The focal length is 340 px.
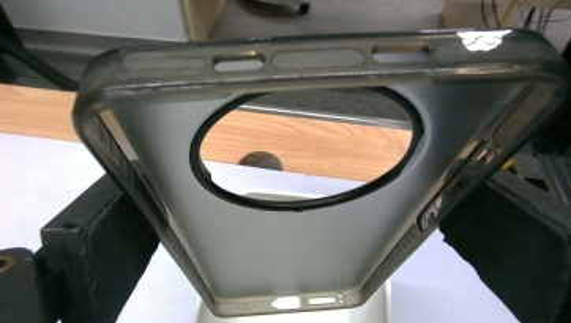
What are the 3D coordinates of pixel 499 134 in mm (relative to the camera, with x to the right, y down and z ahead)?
(38, -5, 62)

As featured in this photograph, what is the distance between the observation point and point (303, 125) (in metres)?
0.408

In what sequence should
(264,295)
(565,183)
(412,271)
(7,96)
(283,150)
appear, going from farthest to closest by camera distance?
1. (565,183)
2. (7,96)
3. (283,150)
4. (412,271)
5. (264,295)

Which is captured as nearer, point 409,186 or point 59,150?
point 409,186

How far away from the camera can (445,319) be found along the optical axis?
0.260 m

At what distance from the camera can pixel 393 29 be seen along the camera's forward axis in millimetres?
1619

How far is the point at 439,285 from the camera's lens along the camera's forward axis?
0.276 metres

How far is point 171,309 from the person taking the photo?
0.257m

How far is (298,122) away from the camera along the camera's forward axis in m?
0.411

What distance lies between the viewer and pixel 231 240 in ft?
0.315

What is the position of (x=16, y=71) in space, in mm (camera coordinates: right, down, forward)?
(-1170, -391, 1419)

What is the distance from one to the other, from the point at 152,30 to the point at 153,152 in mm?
1635

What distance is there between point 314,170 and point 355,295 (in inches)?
8.35

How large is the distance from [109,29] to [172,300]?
5.186 ft

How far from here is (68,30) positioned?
1.515 metres

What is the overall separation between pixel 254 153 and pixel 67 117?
242mm

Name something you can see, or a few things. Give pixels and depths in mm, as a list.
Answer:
- translucent grey phone case (308, 183): 333 mm

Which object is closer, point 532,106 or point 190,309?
point 532,106
